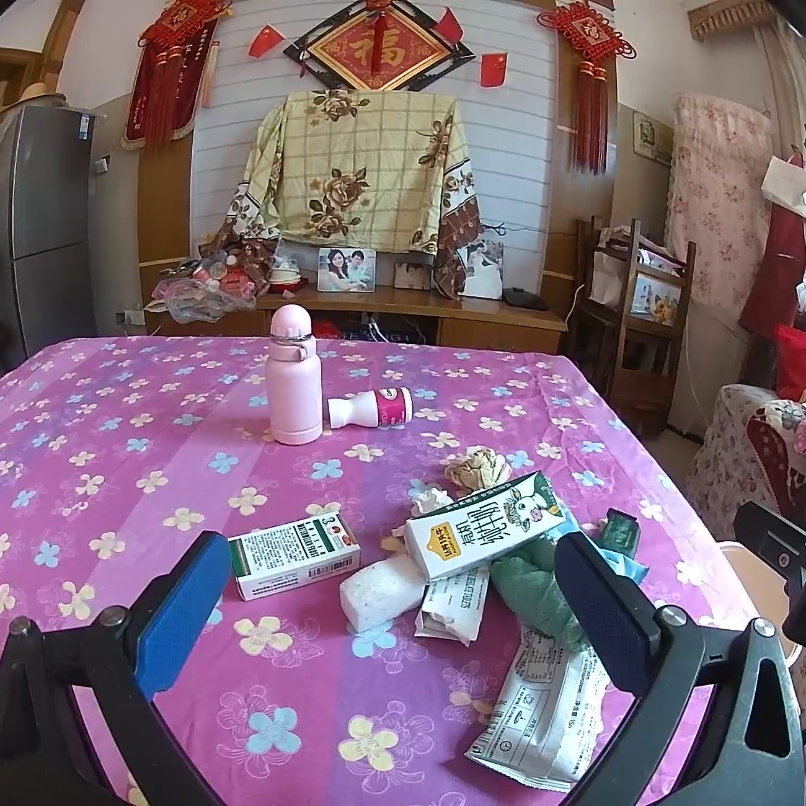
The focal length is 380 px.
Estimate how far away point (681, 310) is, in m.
1.227
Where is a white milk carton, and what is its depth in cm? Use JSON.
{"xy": [484, 527], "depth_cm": 26.6}
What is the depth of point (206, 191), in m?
1.412
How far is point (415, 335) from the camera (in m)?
1.605
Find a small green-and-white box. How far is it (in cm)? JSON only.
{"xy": [295, 555], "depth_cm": 28.2}
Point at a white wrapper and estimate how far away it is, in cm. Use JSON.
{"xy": [546, 713], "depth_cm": 17.3}
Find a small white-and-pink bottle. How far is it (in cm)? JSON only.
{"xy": [372, 410], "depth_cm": 49.2}
